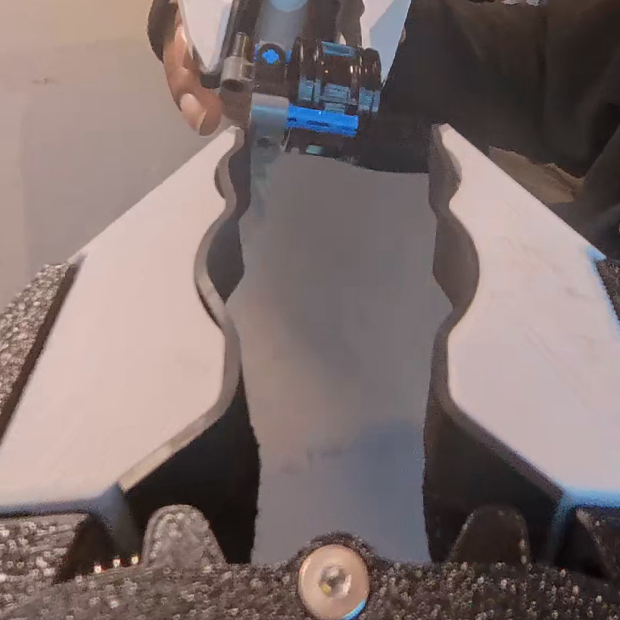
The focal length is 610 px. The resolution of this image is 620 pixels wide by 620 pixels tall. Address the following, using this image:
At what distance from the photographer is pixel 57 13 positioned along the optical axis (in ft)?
0.977

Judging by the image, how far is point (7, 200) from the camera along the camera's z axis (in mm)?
218

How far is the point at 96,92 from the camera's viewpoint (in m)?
0.276

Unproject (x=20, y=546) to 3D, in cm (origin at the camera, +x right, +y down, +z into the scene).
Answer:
(-2.7, 2.1, 6.6)

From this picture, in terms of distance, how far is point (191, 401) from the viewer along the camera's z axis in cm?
7.7

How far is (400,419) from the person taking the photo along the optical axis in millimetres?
246

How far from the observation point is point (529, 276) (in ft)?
0.296

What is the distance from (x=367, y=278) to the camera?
28.9cm

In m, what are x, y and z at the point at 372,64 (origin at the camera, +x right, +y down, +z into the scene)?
(0.016, -0.062, 0.142)

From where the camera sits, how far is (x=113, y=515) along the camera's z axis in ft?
0.225

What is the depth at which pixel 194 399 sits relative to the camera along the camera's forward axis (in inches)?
3.01
